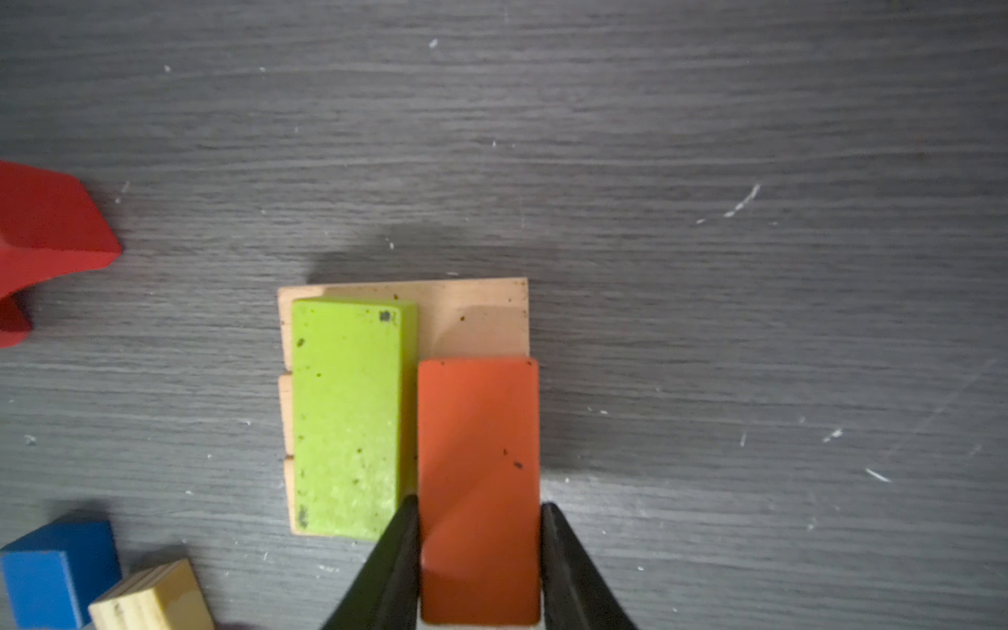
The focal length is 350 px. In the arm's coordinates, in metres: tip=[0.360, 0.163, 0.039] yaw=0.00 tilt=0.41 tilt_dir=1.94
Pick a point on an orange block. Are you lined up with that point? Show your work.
Orange block: at (478, 410)
Going straight down, the gripper lands at: (482, 517)
Error right in the image ≈ 0.001 m
Error up in the image ≈ 0.031 m
Image right, in the arm's axes = (cos(yaw), sin(yaw)) = (cos(0.00), sin(0.00)) = (1.000, 0.000)
Image up, in the arm's axes = (-sin(yaw), cos(yaw)) = (0.000, 1.000)
Move = error right × image right + error up × image up = 0.001 × (1.000, 0.000) + 0.031 × (0.000, 1.000) = (0.001, 0.031) m
New position = tip + move = (0.360, 0.163) + (0.001, 0.031) = (0.361, 0.194) m
Length of the move = √(0.001² + 0.031²) = 0.031 m
Lined up (within 0.02 m)? 0.031 ≥ 0.02, so no
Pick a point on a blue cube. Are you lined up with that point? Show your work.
Blue cube: at (75, 545)
Going straight down, the gripper lands at: (482, 517)
Error right in the image ≈ -0.152 m
Error up in the image ≈ -0.030 m
Image right, in the arm's axes = (cos(yaw), sin(yaw)) = (cos(0.00), sin(0.00)) = (1.000, 0.000)
Image up, in the arm's axes = (-sin(yaw), cos(yaw)) = (0.000, 1.000)
Move = error right × image right + error up × image up = -0.152 × (1.000, 0.000) + (-0.030) × (0.000, 1.000) = (-0.152, -0.030) m
New position = tip + move = (0.360, 0.163) + (-0.152, -0.030) = (0.208, 0.133) m
Length of the move = √((-0.152)² + (-0.030)²) = 0.155 m
Lined up (within 0.02 m)? 0.155 ≥ 0.02, so no
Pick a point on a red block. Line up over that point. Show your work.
Red block: at (68, 234)
Going straight down, the gripper lands at: (482, 517)
Error right in the image ≈ -0.132 m
Error up in the image ≈ 0.073 m
Image right, in the arm's axes = (cos(yaw), sin(yaw)) = (cos(0.00), sin(0.00)) = (1.000, 0.000)
Image up, in the arm's axes = (-sin(yaw), cos(yaw)) = (0.000, 1.000)
Move = error right × image right + error up × image up = -0.132 × (1.000, 0.000) + 0.073 × (0.000, 1.000) = (-0.132, 0.073) m
New position = tip + move = (0.360, 0.163) + (-0.132, 0.073) = (0.228, 0.236) m
Length of the move = √((-0.132)² + 0.073²) = 0.151 m
Lined up to begin with (within 0.02 m)? 0.151 ≥ 0.02, so no
